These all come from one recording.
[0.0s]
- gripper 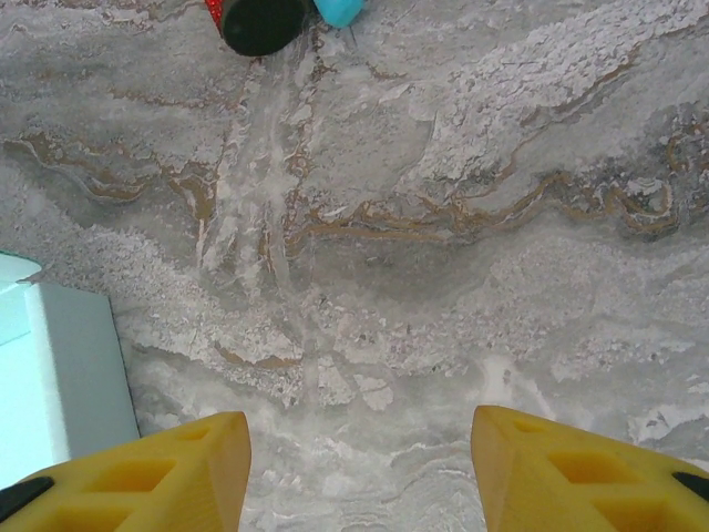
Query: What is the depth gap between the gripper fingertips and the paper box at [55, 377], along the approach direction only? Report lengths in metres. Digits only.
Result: 0.053
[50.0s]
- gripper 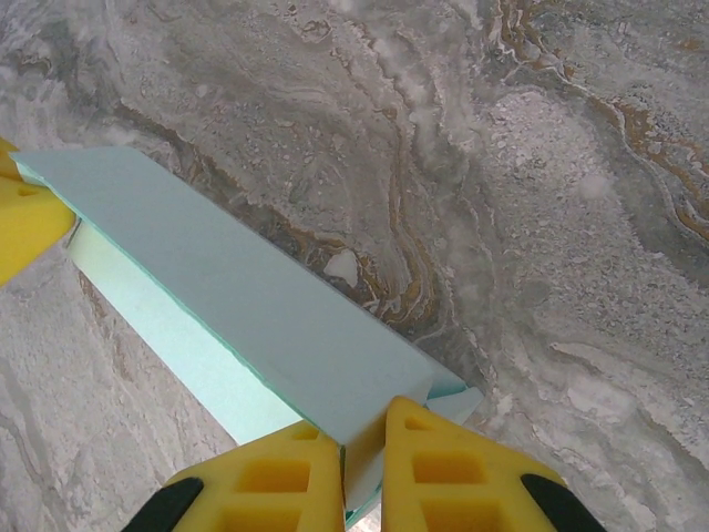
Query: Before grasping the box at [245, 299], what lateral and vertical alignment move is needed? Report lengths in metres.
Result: left by 0.030; up by 0.016
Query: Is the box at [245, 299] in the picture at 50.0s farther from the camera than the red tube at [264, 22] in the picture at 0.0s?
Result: no
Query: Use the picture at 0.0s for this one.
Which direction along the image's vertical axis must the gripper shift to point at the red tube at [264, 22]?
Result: up
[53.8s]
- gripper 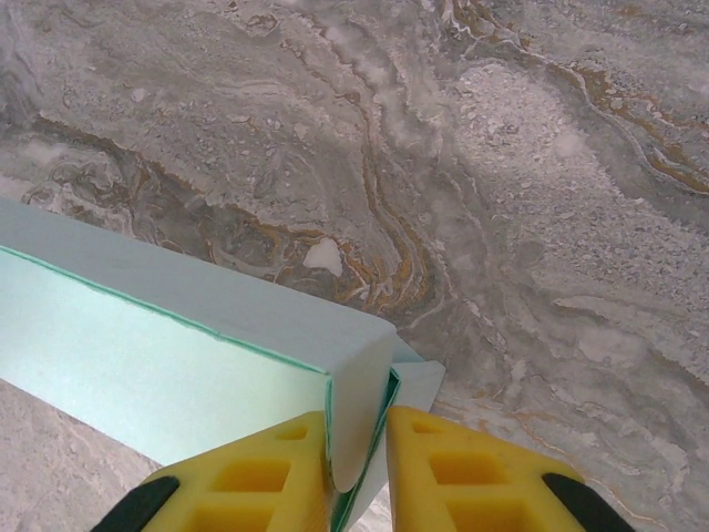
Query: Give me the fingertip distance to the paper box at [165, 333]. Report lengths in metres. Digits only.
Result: 0.051
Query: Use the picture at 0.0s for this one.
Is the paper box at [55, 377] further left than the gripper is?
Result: yes
